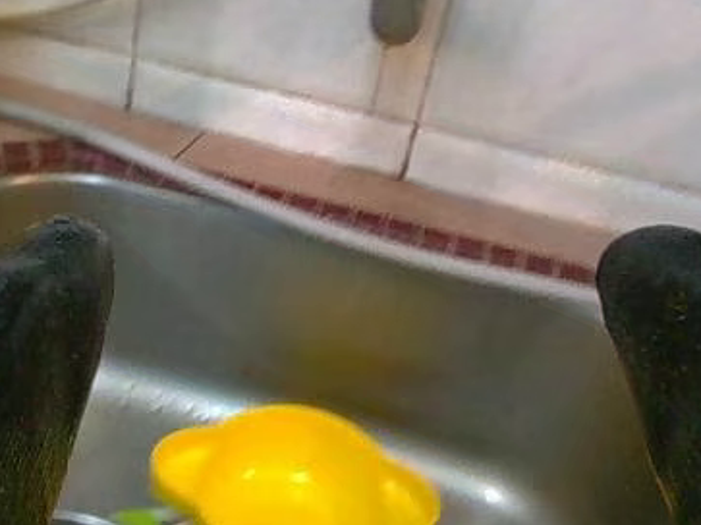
**I want to know how far the yellow bowl seen at (292, 498) is from the surface at (423, 58). Report lengths in centimeters. No need to be exact.**
approximately 26 cm

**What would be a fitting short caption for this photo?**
Yellow object in a metal sink

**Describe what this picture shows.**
A shiny yellow item with rounded side tabs sits in a stainless steel sink between two dark gripper fingers, with pale tiles and a strip of small dark red tiles behind.

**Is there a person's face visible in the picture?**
No, there is no face in view.

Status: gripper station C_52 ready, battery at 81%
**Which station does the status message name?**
C_52

**Give the depth of the yellow bowl seen at (292, 498) relative to the camera. Report lengths in centimeters. No need to be exact.**
approximately 41 cm

